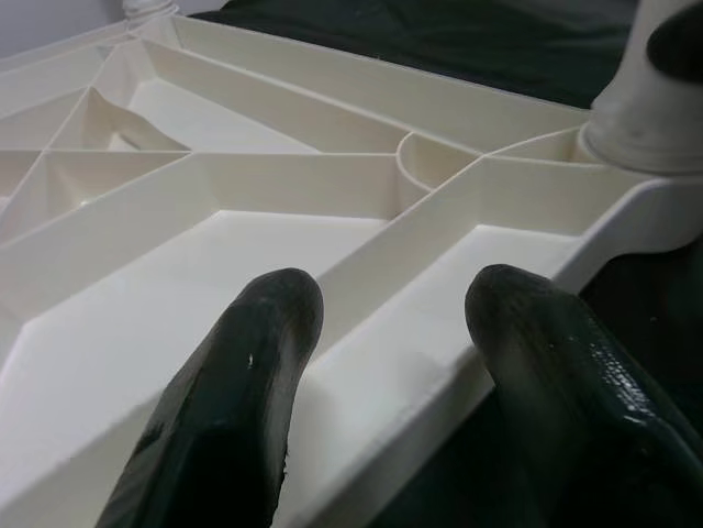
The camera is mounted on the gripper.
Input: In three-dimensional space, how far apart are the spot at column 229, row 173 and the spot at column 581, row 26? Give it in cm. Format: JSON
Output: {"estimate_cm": 28.7}
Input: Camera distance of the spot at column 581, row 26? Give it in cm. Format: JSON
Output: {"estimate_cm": 32.6}
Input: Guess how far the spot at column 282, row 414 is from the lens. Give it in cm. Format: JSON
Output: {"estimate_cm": 7.1}
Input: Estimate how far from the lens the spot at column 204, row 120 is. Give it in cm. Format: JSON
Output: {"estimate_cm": 29.6}
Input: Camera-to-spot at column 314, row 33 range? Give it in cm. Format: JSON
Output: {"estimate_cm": 39.8}
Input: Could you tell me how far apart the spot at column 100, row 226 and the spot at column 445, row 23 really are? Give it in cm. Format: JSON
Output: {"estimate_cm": 31.6}
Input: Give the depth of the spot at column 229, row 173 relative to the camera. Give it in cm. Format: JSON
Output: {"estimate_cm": 20.0}
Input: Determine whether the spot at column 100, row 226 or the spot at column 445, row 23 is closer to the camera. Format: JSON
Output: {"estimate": "spot at column 100, row 226"}
